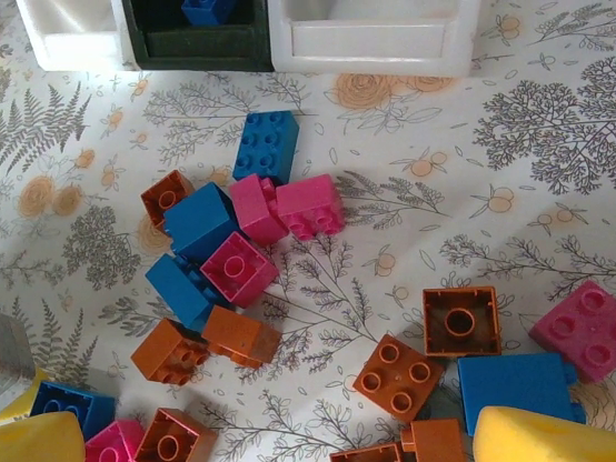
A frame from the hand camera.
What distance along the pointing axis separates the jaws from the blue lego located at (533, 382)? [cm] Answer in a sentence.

Along where the gripper points, the separation between its tips and the blue lego located at (533, 382) is 6.6 cm.

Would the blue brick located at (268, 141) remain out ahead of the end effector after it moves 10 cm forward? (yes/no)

Yes.

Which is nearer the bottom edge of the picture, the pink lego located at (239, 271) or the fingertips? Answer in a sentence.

The fingertips are nearer the bottom of the picture than the pink lego located at (239, 271).

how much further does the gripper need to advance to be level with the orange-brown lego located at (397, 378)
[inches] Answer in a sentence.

The orange-brown lego located at (397, 378) lies ahead of the gripper tips, along the gripper axis, by 3.6 in.

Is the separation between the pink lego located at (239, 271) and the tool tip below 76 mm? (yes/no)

No.

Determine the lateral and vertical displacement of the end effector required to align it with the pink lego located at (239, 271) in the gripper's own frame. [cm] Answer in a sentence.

To line the gripper up with the pink lego located at (239, 271) in its own frame, it should move 2.0 cm to the left and 4.1 cm down.

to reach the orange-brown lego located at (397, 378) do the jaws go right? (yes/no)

Yes.

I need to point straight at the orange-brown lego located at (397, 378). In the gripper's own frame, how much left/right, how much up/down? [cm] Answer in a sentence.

To center the orange-brown lego located at (397, 378) on the tool axis, the gripper moves 5.8 cm to the right and 6.2 cm down.

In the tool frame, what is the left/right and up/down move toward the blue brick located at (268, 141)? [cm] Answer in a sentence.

Aligning the claw with the blue brick located at (268, 141) in gripper coordinates takes 0.3 cm to the left and 2.7 cm up.

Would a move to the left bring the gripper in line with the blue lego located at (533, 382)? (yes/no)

No.

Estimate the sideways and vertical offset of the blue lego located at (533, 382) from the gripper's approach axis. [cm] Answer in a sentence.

The alignment correction needed for the blue lego located at (533, 382) in the gripper's own frame is 10.4 cm to the right and 4.4 cm down.

